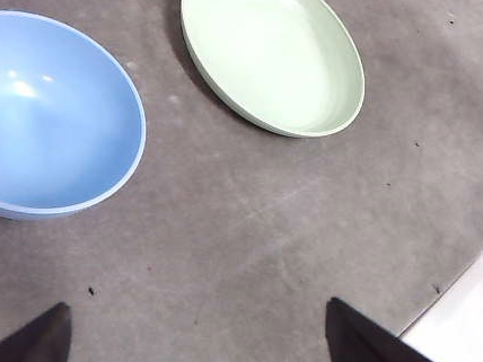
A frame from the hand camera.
The gripper tips — how far from the green plate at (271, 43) (m)? A rough figure will do.
Answer: 0.42 m
How much distance separates the camera from the blue bowl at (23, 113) (m)? A rough figure will do.
Answer: 0.34 m
Work out how much the end effector should move sideways and vertically to point at the blue bowl. In m, please. A rough figure will do.
Answer: left by 0.12 m; up by 0.00 m
